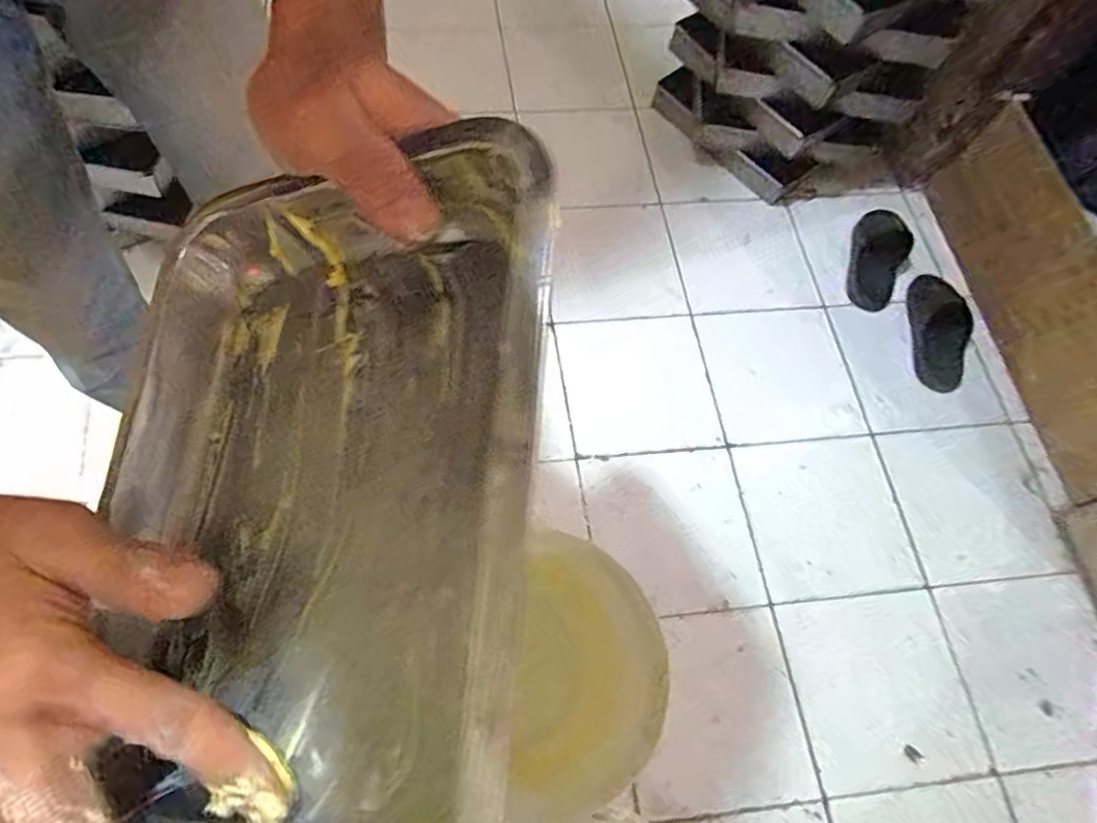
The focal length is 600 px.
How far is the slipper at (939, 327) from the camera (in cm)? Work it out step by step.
Edges: (934, 275), (949, 393)
True span across the view ≈ 25.2 cm
Span in pixels = √((949 - 934)² + (393 - 275)²) = 119 px
Distance = focal length × true span / span in pixels = 600 × 25.2 / 119 = 127.1 cm
